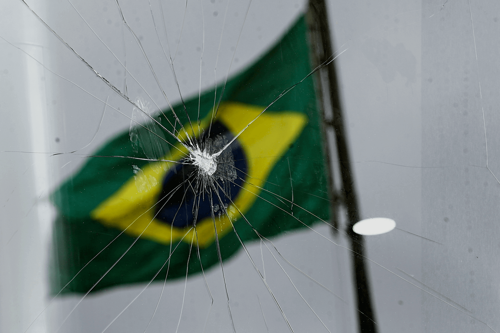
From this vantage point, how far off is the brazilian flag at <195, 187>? 6.1 feet
